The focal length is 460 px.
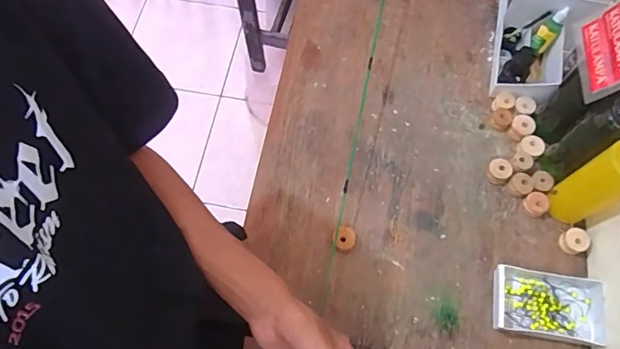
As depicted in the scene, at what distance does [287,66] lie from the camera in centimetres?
77.7

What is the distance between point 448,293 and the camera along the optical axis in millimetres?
635

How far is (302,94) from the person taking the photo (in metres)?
0.759

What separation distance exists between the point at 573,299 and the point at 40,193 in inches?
25.78

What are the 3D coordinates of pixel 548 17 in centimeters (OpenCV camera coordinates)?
(38.2, -25.0, 72.8)

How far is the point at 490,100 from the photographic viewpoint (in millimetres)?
747

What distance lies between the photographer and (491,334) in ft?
2.032

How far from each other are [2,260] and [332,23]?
0.683 m

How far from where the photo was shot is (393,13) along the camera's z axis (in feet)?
2.718

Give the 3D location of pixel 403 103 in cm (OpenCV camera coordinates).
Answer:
(15.2, -11.6, 74.6)

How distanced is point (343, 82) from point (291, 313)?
17.34 inches

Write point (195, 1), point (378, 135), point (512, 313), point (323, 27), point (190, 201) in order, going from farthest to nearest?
point (195, 1) → point (323, 27) → point (378, 135) → point (512, 313) → point (190, 201)

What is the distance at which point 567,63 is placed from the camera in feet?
2.314

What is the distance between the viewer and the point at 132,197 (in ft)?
1.258

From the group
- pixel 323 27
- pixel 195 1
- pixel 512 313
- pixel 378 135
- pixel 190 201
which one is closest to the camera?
pixel 190 201

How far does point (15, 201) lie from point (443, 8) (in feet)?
2.502

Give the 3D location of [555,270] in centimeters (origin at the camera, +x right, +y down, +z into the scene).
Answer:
(34.4, 13.5, 64.0)

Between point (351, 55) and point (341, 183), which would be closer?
point (341, 183)

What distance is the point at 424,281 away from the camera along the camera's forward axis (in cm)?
63.9

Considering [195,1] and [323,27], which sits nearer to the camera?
[323,27]

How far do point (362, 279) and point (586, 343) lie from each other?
11.78 inches

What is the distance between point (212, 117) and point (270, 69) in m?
0.336

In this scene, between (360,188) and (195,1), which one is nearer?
(360,188)
